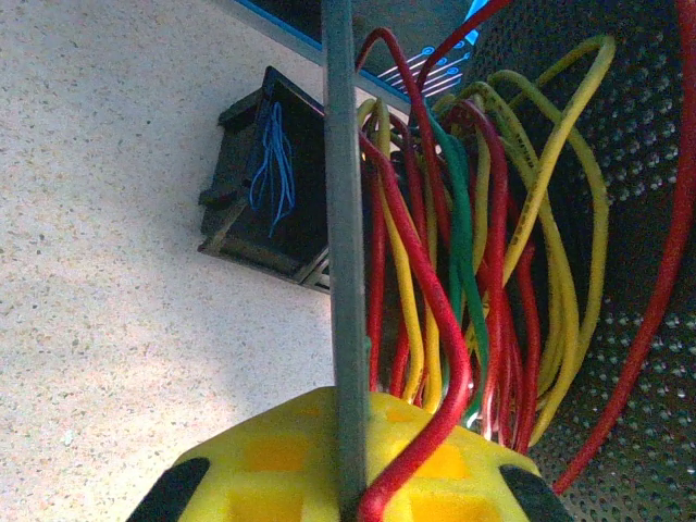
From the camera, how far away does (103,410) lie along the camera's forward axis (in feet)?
1.096

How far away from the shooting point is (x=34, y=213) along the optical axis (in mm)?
312

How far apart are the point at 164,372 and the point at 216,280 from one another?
0.098 metres

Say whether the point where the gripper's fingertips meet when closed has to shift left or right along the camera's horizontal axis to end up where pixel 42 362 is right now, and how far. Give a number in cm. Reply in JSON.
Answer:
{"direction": "left", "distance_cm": 22.5}

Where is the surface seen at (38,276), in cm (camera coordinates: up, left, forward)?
(-1.2, 22.9, 31.0)

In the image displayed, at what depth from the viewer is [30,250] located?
0.309m

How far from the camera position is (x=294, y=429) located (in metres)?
0.073

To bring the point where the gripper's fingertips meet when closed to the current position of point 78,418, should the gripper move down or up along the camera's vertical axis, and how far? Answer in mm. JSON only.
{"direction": "down", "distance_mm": 87}

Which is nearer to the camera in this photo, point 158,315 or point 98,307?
point 98,307

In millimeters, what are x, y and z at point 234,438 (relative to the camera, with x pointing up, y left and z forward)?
(-30, 19, 70)

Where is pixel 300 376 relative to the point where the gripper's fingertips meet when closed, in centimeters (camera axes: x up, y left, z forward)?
(-10.0, 5.6, 39.6)

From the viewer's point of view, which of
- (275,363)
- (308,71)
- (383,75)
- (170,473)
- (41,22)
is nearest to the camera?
(170,473)

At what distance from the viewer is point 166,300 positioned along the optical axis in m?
0.381

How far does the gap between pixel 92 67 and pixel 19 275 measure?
182 mm

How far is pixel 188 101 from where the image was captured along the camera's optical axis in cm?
41.6

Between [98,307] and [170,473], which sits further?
[98,307]

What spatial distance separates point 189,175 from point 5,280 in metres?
0.173

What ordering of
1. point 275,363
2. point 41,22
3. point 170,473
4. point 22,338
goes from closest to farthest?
point 170,473, point 22,338, point 41,22, point 275,363

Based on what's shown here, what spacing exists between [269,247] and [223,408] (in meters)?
0.164

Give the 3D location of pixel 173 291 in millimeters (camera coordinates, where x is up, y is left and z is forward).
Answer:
(-29, 160, 386)

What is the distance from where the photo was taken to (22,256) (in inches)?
11.99

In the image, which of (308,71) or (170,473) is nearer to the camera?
(170,473)

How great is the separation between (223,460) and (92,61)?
0.402m

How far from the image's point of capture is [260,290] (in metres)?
0.459

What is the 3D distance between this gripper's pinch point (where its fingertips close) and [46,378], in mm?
314

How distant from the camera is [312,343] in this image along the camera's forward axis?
50.7 centimetres

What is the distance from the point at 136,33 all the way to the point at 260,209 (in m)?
0.197
